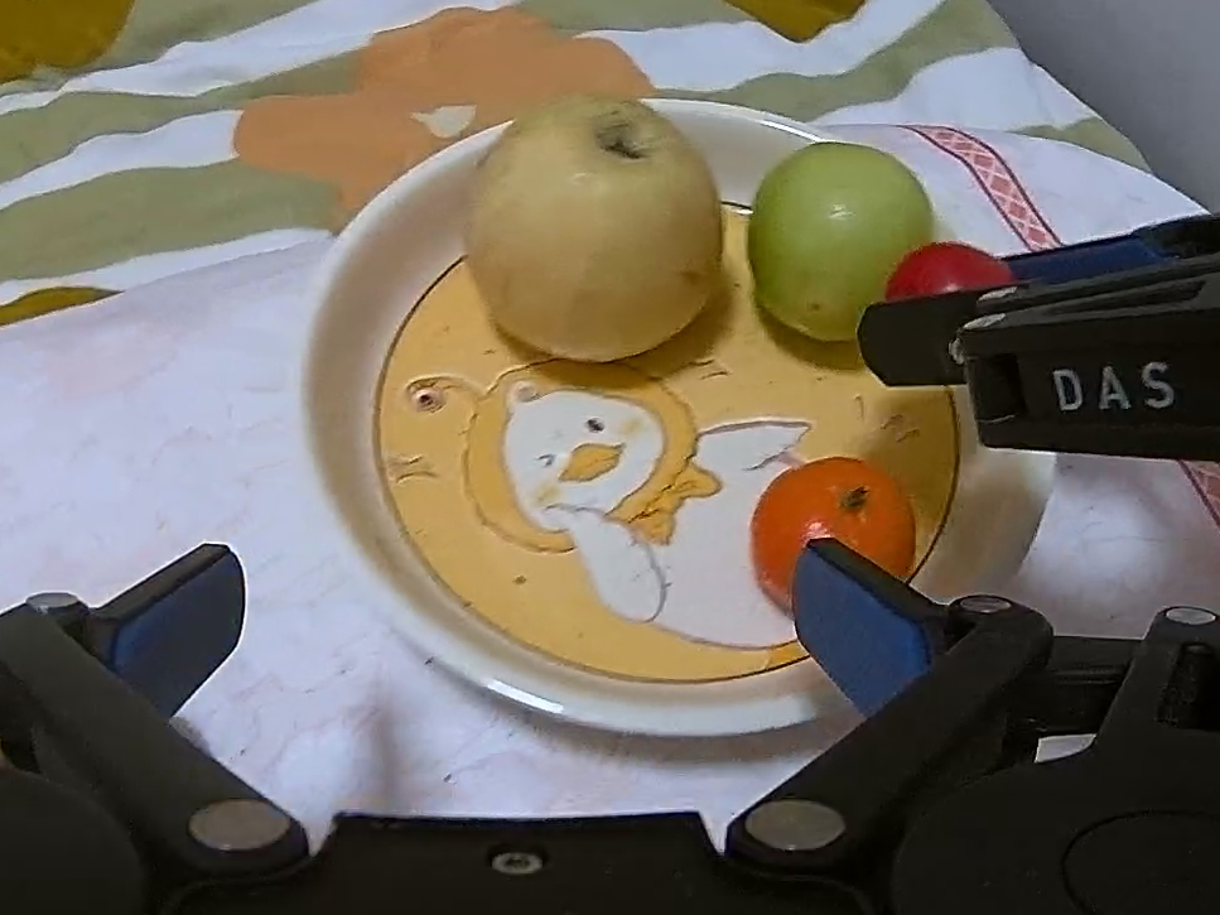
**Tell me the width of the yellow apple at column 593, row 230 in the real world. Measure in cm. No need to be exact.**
approx. 7 cm

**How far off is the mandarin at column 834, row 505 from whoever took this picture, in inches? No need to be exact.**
approx. 8 in

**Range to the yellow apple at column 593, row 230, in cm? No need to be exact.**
approx. 23 cm

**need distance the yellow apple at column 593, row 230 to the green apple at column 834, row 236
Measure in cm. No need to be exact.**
approx. 7 cm

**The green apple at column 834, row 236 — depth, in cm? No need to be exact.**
approx. 24 cm

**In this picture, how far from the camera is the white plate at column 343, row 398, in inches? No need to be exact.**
approx. 10 in

